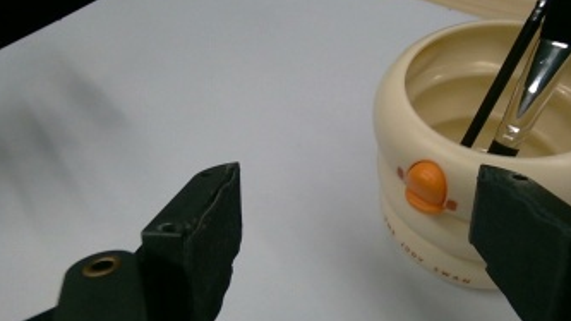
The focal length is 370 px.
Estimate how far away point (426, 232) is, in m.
0.163
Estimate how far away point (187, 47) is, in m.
0.384
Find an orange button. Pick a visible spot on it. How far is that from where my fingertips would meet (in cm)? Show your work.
Where the fingertips would meet: at (349, 188), depth ≈ 11.2 cm
Orange button: at (426, 177), depth ≈ 13.3 cm
Forward = object depth - fingertip depth = 13.3 - 11.2 = 2.1 cm
Right of the fingertips ≈ 2.9 cm
Down from the fingertips ≈ -0.2 cm
Straight-line distance = √(forward² + right² + down²) = √(2.1² + 2.9² + (-0.2)²) = 3.6 cm
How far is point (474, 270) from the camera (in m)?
0.170
